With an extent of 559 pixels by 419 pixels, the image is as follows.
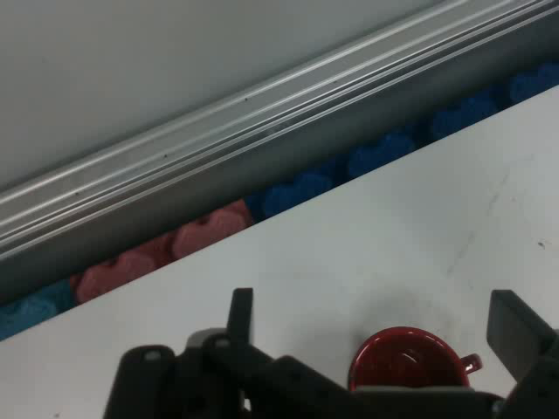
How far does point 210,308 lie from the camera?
21.91 inches

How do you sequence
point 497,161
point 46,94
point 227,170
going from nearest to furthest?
point 46,94
point 497,161
point 227,170

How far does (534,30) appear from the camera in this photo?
0.773 m

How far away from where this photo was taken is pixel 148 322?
0.554 meters

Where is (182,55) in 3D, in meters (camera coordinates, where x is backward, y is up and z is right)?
(-0.573, 0.166, -0.105)

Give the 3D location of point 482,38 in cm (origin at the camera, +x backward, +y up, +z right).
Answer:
(-69.5, 22.2, 26.4)

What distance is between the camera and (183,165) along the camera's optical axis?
0.633 metres

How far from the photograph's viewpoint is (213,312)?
0.555 metres

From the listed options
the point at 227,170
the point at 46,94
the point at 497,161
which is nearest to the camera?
the point at 46,94

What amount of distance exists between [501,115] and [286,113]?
255mm

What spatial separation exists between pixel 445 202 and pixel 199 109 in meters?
0.311

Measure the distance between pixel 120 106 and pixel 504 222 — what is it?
444mm

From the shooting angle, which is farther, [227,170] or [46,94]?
[227,170]

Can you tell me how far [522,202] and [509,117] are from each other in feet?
0.349

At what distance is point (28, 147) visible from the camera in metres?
0.586

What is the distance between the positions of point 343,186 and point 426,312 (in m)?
0.164

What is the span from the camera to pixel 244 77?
64.6 cm

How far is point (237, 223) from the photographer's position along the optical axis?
748 mm

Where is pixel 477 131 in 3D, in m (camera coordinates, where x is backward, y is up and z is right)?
(-0.621, 0.091, 0.230)

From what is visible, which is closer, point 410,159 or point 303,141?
point 410,159

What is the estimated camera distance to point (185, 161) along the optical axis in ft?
2.078

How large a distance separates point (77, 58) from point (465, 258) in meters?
0.445

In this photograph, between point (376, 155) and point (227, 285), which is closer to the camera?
point (227, 285)
